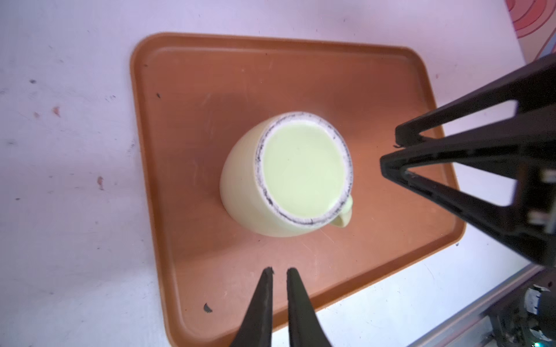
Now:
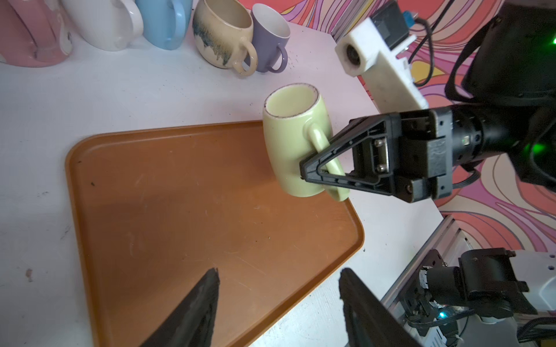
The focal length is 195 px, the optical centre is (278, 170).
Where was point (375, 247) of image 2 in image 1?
[473, 244]
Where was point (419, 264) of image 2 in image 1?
[526, 279]
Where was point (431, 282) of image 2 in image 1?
[544, 309]
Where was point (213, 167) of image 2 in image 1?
[290, 100]
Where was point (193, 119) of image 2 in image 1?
[271, 31]
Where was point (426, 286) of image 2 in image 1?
[535, 311]
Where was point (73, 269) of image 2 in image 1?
[138, 187]
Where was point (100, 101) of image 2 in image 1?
out of view
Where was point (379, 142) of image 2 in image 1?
moved
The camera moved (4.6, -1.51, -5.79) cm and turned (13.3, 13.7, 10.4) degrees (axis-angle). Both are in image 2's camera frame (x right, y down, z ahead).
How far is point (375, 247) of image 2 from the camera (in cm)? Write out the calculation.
Same point in image 1: (473, 244)
Lens distortion: small
Corrected for the turn = (473, 244) rotated by (-13.3, -13.7, -10.4) degrees = (421, 250)
Shift in x = 421 - 375 = 46 px
Pixels from centre = 421 - 278 = 143 px
Depth = (focal length · move right - pixels from centre · move ahead) / shift = (195 · 4.6 - 143 · (-5.79)) / 46 = (897 - (-827.97)) / 46 = 1724.97 / 46 = 37.5 cm
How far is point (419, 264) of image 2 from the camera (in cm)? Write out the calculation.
Same point in image 1: (526, 279)
Lens distortion: small, but non-square pixels can throw off triangulation
Estimated depth ≈ 41.8 cm
